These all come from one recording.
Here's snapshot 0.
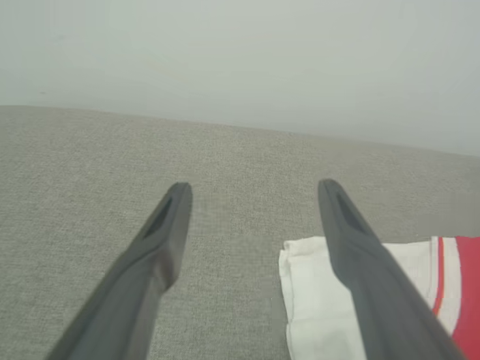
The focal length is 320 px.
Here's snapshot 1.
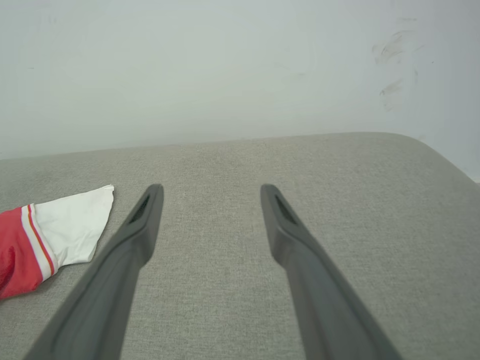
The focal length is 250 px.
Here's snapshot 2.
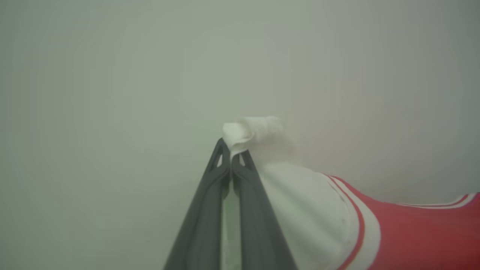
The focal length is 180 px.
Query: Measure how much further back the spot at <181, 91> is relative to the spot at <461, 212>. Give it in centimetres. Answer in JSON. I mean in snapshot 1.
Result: {"value_cm": 26.8}
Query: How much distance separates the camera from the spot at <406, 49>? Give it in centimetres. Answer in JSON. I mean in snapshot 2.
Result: {"value_cm": 35.5}
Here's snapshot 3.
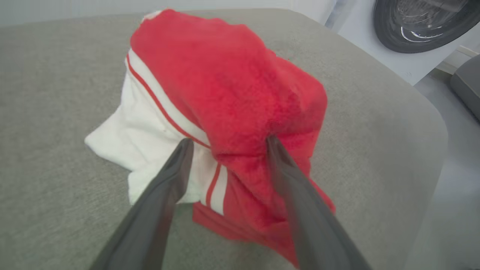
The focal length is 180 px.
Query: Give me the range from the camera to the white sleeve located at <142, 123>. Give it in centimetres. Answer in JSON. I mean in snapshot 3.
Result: {"value_cm": 12.6}
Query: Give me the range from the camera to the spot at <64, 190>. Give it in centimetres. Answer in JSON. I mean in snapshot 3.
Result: {"value_cm": 11.6}
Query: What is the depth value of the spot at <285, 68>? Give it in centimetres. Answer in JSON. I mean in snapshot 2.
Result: {"value_cm": 29.8}
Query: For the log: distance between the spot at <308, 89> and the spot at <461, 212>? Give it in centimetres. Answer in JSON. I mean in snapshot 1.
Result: {"value_cm": 39.3}
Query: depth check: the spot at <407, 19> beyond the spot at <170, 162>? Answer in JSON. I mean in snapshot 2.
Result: {"value": true}
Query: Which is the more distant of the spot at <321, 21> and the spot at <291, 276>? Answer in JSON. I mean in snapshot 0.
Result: {"value": "spot at <321, 21>"}
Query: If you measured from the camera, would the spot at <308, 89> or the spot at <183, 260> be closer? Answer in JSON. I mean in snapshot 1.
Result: {"value": "spot at <183, 260>"}
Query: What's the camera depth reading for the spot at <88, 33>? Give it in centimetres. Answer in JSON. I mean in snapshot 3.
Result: {"value_cm": 23.8}
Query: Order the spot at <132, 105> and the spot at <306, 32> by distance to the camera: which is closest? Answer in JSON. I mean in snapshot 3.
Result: {"value": "spot at <132, 105>"}
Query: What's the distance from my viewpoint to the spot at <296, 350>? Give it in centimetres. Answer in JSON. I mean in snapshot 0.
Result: {"value_cm": 19.6}
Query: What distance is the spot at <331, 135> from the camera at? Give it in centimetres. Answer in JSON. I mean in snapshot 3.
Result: {"value_cm": 22.1}
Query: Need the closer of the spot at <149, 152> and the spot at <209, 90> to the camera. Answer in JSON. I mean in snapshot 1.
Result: {"value": "spot at <149, 152>"}
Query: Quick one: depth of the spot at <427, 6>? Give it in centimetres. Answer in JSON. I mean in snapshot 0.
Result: {"value_cm": 47.8}
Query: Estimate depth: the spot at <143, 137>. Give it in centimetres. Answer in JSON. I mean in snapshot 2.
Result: {"value_cm": 24.7}
